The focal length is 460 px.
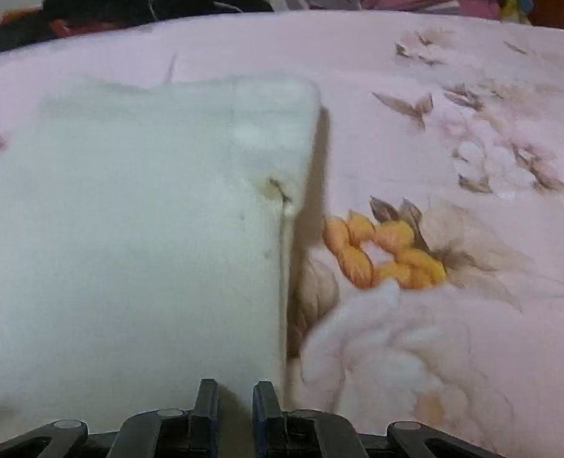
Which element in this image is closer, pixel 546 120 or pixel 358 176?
pixel 358 176

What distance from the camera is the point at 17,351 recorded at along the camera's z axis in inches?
6.20

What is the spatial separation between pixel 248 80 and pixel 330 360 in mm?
202

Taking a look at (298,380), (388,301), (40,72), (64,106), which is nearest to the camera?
(298,380)

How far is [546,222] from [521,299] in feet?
0.235

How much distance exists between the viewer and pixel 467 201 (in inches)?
10.61

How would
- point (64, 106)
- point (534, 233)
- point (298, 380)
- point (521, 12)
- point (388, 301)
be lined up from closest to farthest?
point (298, 380) → point (388, 301) → point (534, 233) → point (64, 106) → point (521, 12)

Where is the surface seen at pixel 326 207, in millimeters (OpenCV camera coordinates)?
(25, -12, 260)

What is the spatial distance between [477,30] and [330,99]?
11.01 inches

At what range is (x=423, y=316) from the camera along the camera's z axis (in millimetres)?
206

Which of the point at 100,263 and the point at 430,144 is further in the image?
the point at 430,144

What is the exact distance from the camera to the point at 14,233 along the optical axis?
19.2 cm

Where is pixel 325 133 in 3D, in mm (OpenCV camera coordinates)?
(30, -66, 319)

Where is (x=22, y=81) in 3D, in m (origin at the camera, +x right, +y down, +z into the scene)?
(-0.265, -0.162, 0.417)

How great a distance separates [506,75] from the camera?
40.5 cm

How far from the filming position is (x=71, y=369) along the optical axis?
0.153 metres

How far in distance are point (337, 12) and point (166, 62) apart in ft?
0.728

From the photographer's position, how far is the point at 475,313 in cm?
20.7

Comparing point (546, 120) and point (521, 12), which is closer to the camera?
point (546, 120)

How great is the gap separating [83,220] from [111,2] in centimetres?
132.8

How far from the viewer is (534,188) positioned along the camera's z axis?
10.97 inches

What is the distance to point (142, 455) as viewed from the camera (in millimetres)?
73

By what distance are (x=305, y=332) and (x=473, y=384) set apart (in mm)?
77
